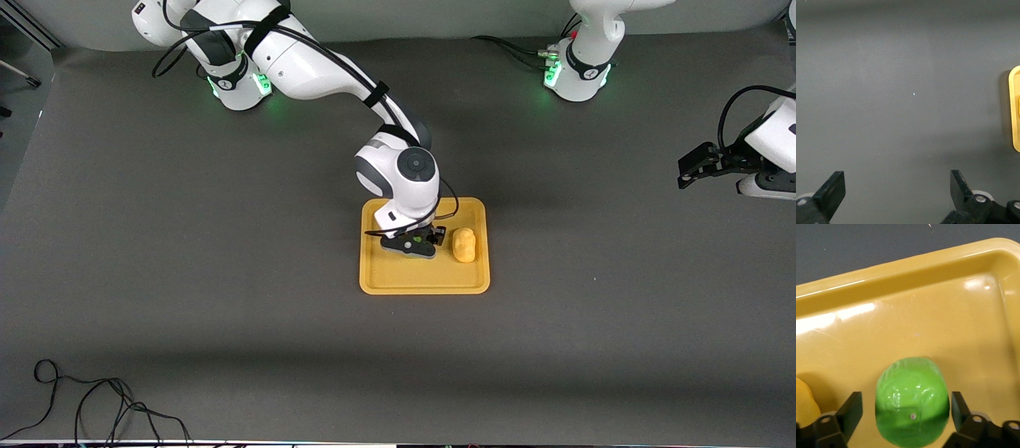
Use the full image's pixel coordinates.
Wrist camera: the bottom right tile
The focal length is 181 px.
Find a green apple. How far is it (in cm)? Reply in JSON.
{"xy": [911, 406], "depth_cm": 12.9}
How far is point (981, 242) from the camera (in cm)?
17.8
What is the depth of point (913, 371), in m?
0.140
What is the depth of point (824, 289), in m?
0.183
